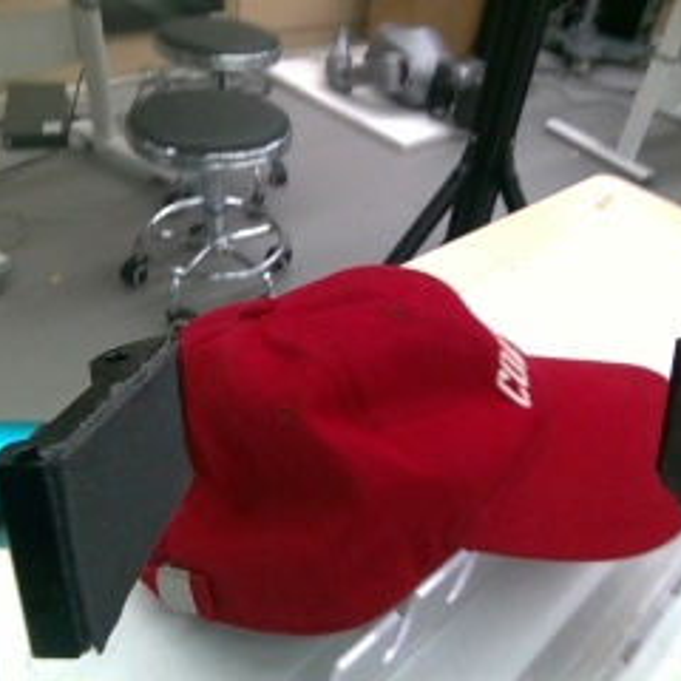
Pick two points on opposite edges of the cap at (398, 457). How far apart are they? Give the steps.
Real size: about 12.5 cm
Edges: (349, 269), (428, 571)
Apparent size = sqrt((428 - 349)^2 + (571 - 269)^2) = 312 px
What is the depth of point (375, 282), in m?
0.262
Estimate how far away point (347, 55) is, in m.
2.504
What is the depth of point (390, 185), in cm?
200.2
